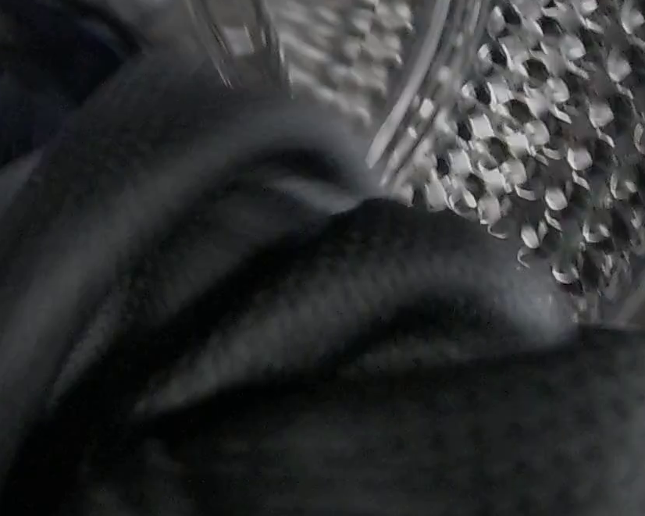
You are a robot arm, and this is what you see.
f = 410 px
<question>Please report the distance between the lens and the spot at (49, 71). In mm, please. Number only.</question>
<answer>150</answer>
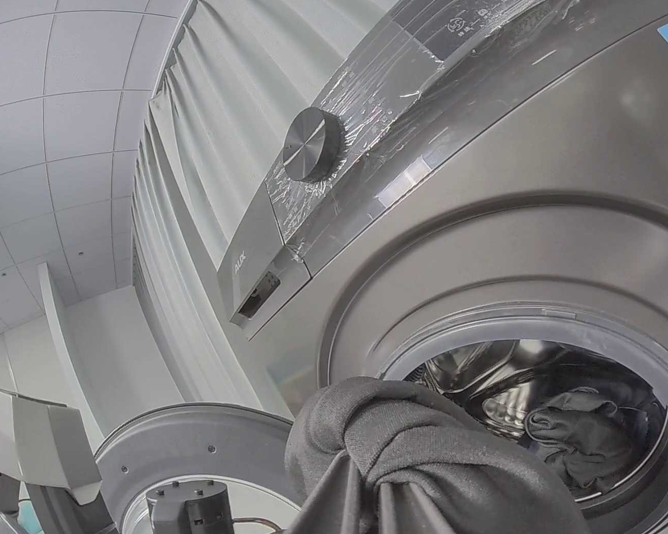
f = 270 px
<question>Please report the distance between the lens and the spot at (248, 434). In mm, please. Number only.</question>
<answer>262</answer>
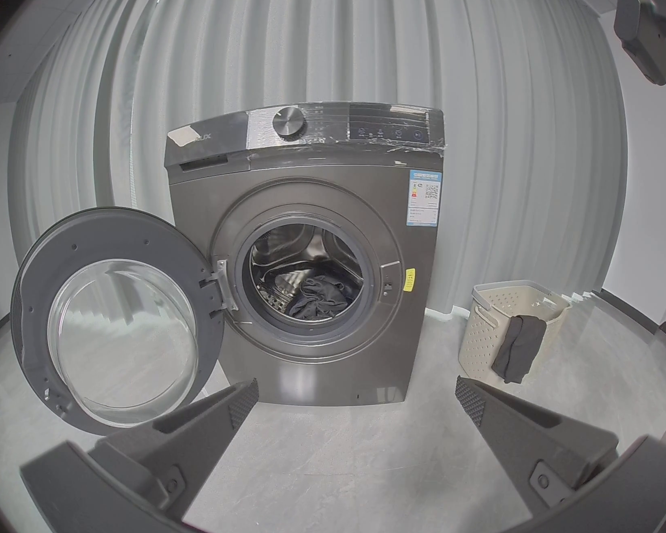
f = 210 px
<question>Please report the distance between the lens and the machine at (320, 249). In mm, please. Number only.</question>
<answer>728</answer>
